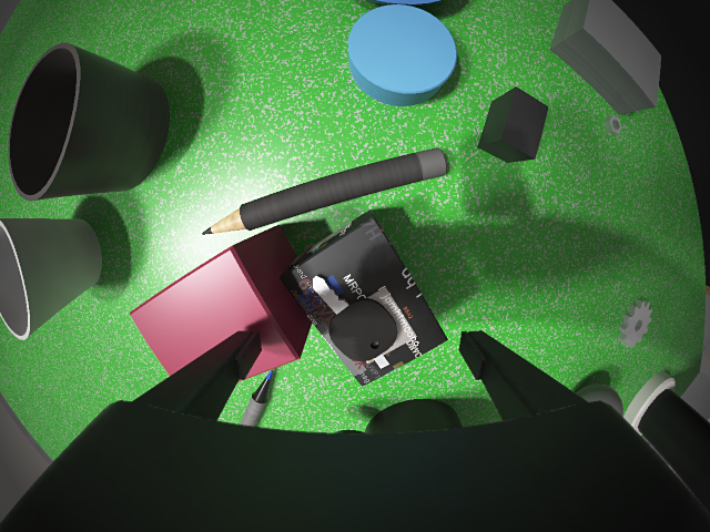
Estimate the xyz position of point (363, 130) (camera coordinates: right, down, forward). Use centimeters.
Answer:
(0.5, -7.5, 15.1)

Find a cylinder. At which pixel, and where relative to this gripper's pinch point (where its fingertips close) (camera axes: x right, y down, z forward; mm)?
(401, 54), offset (21, -131, 15)

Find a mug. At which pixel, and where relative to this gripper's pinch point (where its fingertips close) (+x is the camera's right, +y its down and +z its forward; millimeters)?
(99, 132), offset (-124, -92, -10)

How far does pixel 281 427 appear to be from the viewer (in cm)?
20.3

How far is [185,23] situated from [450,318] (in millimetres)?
270

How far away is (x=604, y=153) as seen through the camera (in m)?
0.147

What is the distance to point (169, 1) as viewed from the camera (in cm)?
12.2

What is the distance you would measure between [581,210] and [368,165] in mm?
150

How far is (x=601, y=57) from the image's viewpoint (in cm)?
10.3

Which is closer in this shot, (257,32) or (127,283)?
(257,32)

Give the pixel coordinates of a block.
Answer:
(229, 306)

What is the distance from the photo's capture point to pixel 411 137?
0.496ft

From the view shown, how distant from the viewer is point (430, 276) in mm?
171

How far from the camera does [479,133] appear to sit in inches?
5.88

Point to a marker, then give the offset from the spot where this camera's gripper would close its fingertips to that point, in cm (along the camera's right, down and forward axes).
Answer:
[334, 190], offset (-1.2, -6.6, 4.1)

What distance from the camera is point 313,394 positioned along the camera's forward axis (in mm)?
193

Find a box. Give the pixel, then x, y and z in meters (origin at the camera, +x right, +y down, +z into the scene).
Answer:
(365,277), at (0.004, 0.005, 0.123)

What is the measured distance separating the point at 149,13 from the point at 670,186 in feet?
1.497

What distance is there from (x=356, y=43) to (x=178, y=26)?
136 millimetres

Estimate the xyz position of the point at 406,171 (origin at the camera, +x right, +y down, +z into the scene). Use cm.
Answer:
(2.6, -4.8, 14.1)

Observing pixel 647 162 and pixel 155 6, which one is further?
pixel 647 162

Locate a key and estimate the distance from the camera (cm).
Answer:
[357, 324], 12.5 cm

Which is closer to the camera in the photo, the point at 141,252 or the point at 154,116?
the point at 154,116
